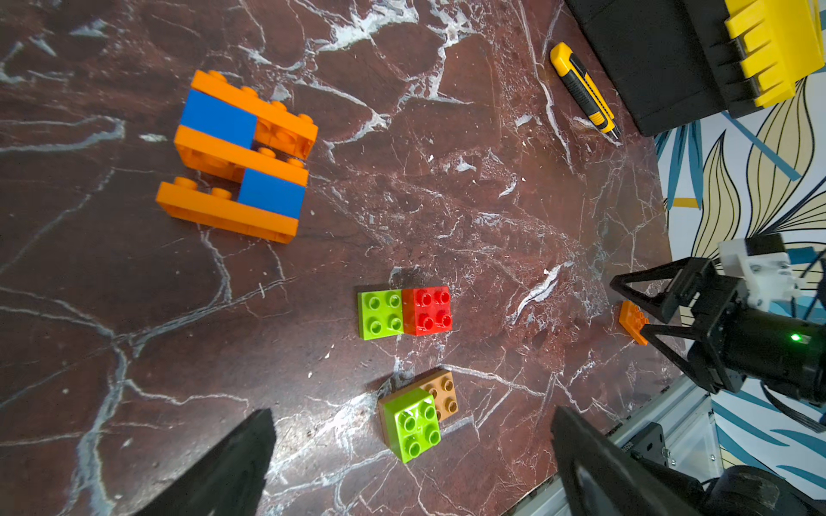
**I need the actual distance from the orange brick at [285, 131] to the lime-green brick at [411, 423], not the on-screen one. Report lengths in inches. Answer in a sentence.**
The orange brick at [285, 131] and the lime-green brick at [411, 423] sit about 7.6 inches from each other.

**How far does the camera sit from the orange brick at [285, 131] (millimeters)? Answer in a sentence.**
From where the picture was taken, the orange brick at [285, 131] is about 173 millimeters away.

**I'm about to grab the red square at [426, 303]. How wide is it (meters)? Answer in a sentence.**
To fit around the red square at [426, 303], the fingers should spread 0.036 meters.

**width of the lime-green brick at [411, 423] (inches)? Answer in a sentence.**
The width of the lime-green brick at [411, 423] is 1.4 inches.

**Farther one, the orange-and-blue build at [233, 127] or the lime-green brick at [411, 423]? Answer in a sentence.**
Out of the orange-and-blue build at [233, 127] and the lime-green brick at [411, 423], the one further from the camera is the lime-green brick.

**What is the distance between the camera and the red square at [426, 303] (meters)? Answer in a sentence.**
The red square at [426, 303] lies at roughly 0.208 meters from the camera.

